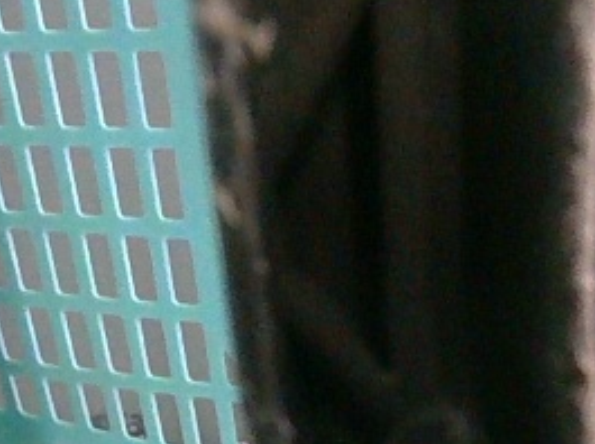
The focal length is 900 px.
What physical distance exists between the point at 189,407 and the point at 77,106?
102 mm

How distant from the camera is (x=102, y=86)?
28.5cm

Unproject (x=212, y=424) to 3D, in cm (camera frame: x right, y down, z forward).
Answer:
(-2.8, 6.8, 30.1)

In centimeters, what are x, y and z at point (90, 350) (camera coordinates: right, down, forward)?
(-7.0, 4.5, 31.7)

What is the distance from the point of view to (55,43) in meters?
0.285

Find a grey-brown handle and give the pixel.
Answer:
[443, 359]

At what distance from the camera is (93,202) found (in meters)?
0.297

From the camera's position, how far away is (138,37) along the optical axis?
0.891 feet

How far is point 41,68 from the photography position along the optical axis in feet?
0.954

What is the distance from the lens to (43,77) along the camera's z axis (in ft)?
0.957

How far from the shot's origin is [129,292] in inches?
11.87

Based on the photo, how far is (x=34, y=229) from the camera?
0.312m
